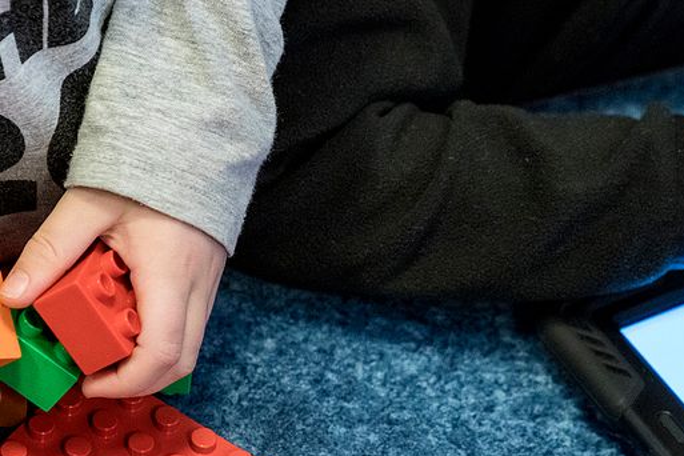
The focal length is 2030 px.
The estimated width of the red lego brick located at (94, 310) is 29 mm.
Measured from the camera, the red lego brick located at (94, 310) is 590 mm away.
